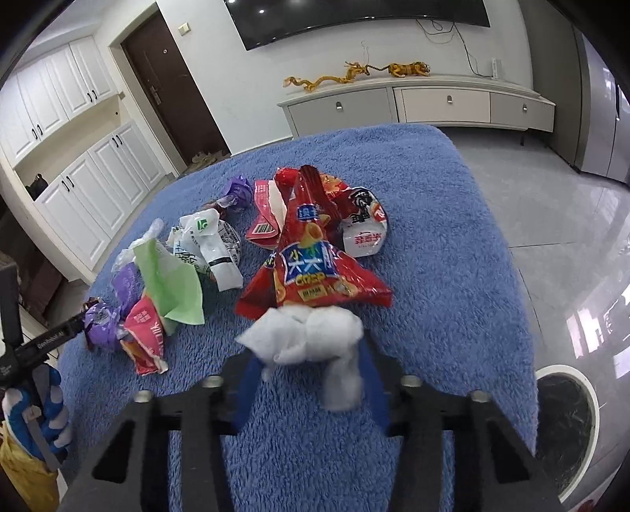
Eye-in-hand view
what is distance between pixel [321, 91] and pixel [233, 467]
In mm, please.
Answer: It's about 1467 mm.
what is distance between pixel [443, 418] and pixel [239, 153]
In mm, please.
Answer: It's about 2018 mm.
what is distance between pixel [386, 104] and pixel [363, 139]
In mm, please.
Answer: It's about 1123 mm.
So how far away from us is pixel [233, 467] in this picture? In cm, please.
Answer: 10 cm or so.
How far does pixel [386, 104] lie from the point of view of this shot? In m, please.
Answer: Approximately 1.04 m.
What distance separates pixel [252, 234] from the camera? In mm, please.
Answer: 194 mm from the camera.
